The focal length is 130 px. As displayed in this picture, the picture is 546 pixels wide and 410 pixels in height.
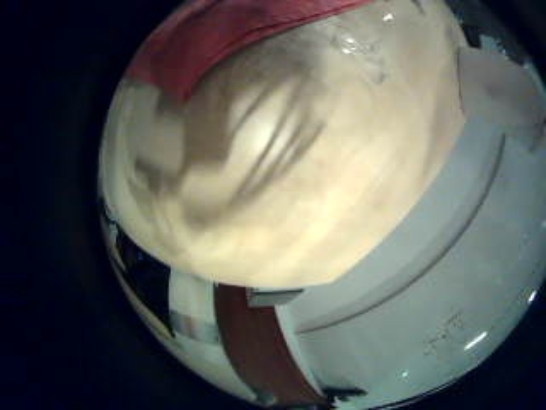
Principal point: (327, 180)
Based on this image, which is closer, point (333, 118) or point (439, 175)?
point (333, 118)

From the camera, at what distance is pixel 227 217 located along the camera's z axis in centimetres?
9.6

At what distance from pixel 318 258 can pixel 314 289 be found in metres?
0.949

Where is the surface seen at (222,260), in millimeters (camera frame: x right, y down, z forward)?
(-137, 104, 118)

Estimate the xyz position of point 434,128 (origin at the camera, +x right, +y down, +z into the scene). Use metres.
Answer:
(0.161, -0.078, 0.149)

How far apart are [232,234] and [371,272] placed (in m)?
0.779

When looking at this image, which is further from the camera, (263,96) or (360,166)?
(360,166)

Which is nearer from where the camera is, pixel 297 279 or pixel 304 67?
pixel 304 67

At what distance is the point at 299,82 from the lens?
0.070 metres

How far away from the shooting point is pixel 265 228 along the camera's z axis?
0.119 m

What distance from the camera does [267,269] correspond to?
15.9cm

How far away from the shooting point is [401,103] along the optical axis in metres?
0.106

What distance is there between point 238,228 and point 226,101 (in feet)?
0.361

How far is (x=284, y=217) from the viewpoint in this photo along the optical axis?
12.1 cm

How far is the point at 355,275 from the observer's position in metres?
0.668

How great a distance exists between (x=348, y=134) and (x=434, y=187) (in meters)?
0.701

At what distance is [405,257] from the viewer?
533mm

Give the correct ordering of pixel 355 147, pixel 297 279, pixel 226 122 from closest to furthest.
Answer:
1. pixel 226 122
2. pixel 355 147
3. pixel 297 279

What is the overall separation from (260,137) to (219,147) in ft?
0.099

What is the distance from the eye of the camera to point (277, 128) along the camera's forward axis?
8.0cm

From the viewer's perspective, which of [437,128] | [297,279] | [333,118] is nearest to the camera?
[333,118]

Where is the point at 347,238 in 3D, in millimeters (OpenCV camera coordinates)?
(31, 92, 194)

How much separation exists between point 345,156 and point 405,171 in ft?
0.355
